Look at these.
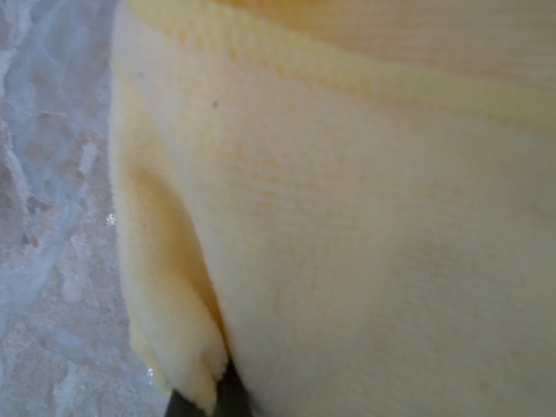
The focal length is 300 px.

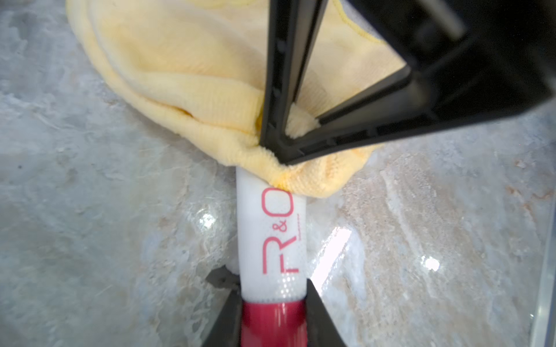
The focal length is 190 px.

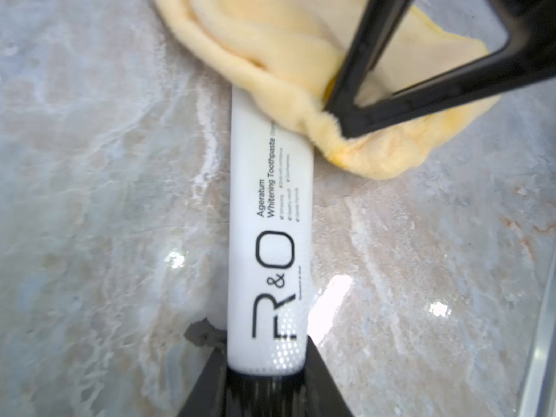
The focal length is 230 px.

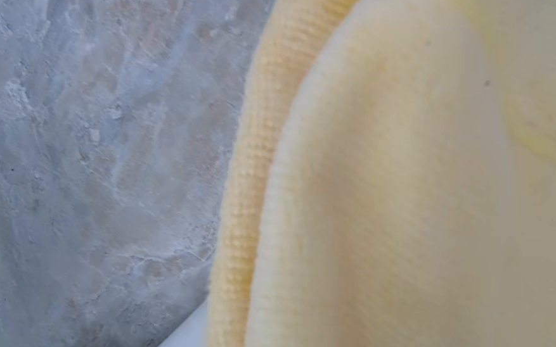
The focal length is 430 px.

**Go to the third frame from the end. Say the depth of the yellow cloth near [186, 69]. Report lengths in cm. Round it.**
9 cm

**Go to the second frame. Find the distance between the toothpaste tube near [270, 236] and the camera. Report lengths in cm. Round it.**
8 cm

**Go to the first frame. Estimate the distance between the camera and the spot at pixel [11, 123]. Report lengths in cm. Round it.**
9 cm

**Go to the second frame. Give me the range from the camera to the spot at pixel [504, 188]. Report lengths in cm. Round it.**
15 cm

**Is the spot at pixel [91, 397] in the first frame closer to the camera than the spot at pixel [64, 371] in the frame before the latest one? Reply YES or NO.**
NO

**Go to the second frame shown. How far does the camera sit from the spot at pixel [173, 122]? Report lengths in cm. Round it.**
9 cm

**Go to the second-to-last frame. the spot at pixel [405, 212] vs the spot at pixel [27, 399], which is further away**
the spot at pixel [405, 212]

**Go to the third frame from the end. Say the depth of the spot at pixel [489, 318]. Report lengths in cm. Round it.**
12 cm

